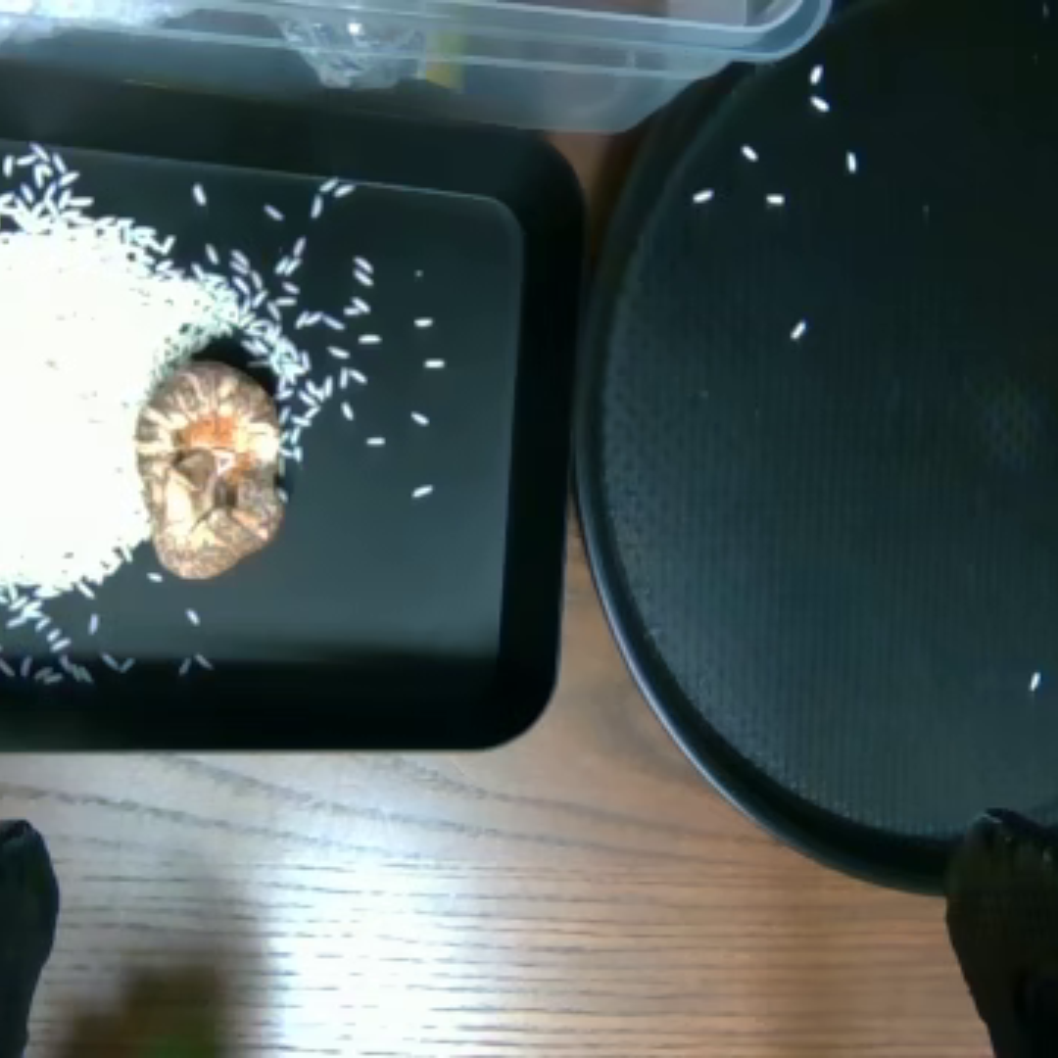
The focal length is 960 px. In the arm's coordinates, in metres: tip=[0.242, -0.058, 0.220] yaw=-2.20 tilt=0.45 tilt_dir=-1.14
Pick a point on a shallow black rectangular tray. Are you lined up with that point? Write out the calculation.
Shallow black rectangular tray: pixel (383, 627)
Going straight down, the gripper lands at: (343, 582)
Error right in the image ≈ 0.013 m
Error up in the image ≈ -0.016 m
Image right, in the arm's axes = (cos(yaw), sin(yaw)) = (cos(-2.20), sin(-2.20)) = (-0.589, -0.808)
Image up, in the arm's axes = (-sin(yaw), cos(yaw)) = (0.808, -0.589)
Move = error right × image right + error up × image up = 0.013 × (-0.589, -0.808) + (-0.016) × (0.808, -0.589) = (-0.021, -0.001) m
New position = tip + move = (0.242, -0.058) + (-0.021, -0.001) = (0.221, -0.059) m
Length of the move = √((-0.021)² + (-0.001)²) = 0.021 m
Lined up (within 0.02 m)? 0.021 ≥ 0.02, so no
